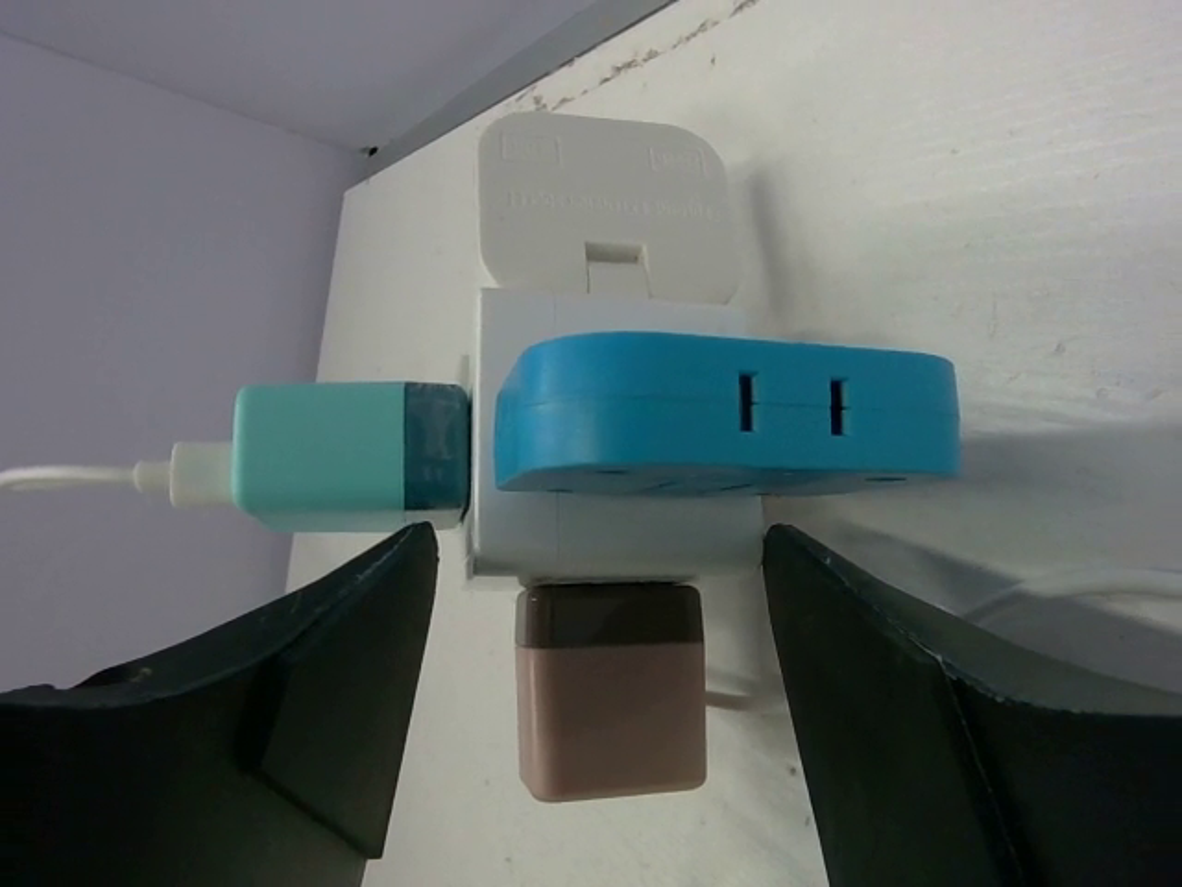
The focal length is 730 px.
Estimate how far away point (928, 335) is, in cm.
15.4
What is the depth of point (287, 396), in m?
0.135
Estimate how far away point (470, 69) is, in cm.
42.7
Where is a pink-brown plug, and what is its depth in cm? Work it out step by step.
Location: (614, 717)
Opposite edges: (518, 693), (704, 689)
Apparent span = sqrt((704 - 518)^2 + (693 - 689)^2) = 186 px
Actual span: about 3.7 cm
Depth = focal length * actual span / apparent span = 730 * 3.7 / 186 = 14.5 cm
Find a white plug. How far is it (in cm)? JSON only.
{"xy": [601, 204], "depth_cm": 17.0}
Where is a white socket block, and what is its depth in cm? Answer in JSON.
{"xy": [610, 527], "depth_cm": 13.2}
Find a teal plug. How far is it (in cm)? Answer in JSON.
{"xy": [333, 455], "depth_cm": 13.3}
